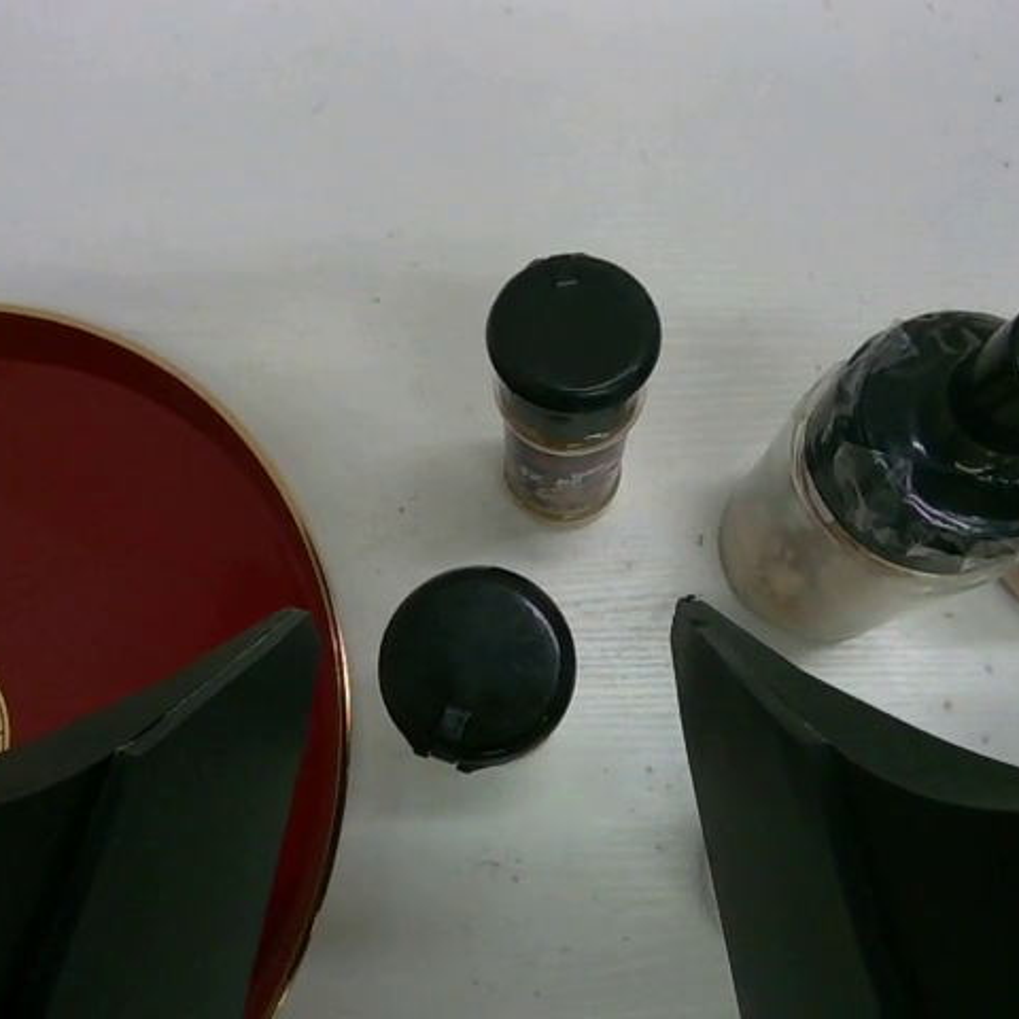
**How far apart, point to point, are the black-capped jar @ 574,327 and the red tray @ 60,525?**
0.202 m

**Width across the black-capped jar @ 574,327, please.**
0.034 m

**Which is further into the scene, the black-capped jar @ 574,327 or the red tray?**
the red tray

